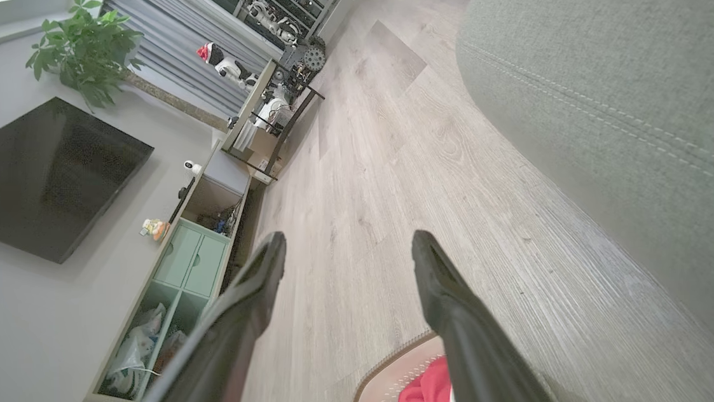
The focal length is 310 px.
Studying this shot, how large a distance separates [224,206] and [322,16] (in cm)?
259.6

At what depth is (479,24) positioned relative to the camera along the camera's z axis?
1.304ft

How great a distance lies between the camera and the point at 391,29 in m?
1.86

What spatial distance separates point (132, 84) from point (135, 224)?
5.847 ft

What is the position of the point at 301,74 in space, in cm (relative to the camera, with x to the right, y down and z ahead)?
(-59.5, -136.6, 337.2)

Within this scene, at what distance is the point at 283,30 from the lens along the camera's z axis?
3.13 m

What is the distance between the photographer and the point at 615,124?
236 millimetres

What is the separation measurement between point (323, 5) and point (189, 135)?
2.15m

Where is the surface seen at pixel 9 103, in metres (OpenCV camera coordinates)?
(-2.677, -0.745, 2.242)

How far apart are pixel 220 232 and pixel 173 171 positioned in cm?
94.0

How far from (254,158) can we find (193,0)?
7.585 ft

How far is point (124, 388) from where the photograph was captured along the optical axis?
4.341ft

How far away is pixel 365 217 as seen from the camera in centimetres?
110.5

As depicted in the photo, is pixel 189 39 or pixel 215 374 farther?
pixel 189 39

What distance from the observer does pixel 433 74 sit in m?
1.18

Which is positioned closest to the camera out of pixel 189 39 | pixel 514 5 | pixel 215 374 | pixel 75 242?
pixel 215 374

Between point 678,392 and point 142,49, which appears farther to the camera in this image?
point 142,49

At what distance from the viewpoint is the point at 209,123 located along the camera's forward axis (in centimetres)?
297.4

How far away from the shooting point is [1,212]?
1.66m

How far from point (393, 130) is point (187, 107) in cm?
245.1

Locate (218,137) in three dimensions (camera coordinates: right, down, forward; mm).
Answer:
(-1400, -643, 3152)

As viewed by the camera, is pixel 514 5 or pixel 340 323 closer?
pixel 514 5

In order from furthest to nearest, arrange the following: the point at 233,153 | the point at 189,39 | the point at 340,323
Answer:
the point at 189,39
the point at 233,153
the point at 340,323
